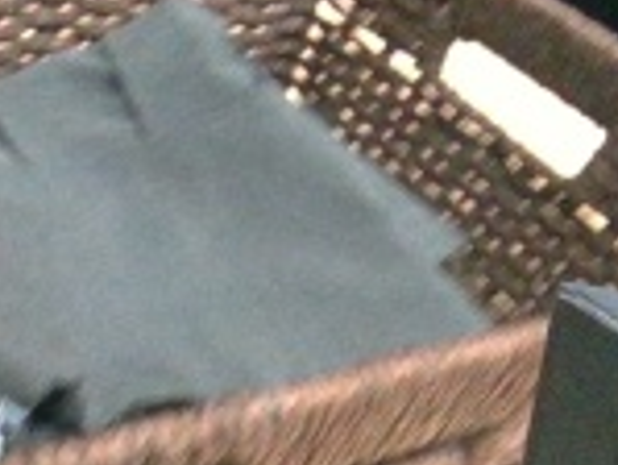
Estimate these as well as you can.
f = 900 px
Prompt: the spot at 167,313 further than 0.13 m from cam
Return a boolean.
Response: True

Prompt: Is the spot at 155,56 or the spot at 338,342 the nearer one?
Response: The spot at 338,342.

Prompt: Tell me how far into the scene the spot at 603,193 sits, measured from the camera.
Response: About 0.371 m.

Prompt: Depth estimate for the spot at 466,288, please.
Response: About 0.421 m.

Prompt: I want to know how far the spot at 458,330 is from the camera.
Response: About 0.291 m.

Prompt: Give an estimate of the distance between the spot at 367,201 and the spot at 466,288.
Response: About 0.124 m.

